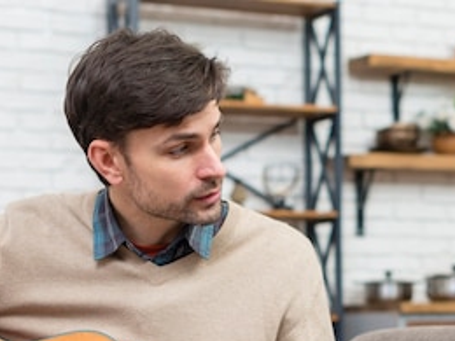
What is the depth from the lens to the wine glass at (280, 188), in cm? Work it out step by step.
Opposite edges: (280, 162), (280, 208)
Actual size across the view ≈ 19.5 cm
Size in the image = 208 - 162 = 46 px
Focal length ≈ 1460 px
Distance from the camera = focal length * actual size / size in the image = 1460 * 19.5 / 46 = 618.9 cm
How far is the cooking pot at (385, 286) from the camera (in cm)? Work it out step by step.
Opposite edges: (363, 288), (413, 288)
Actual size across the view ≈ 20.7 cm
Size in the image = 413 - 363 = 50 px
Distance from the camera = focal length * actual size / size in the image = 1460 * 20.7 / 50 = 604.4 cm
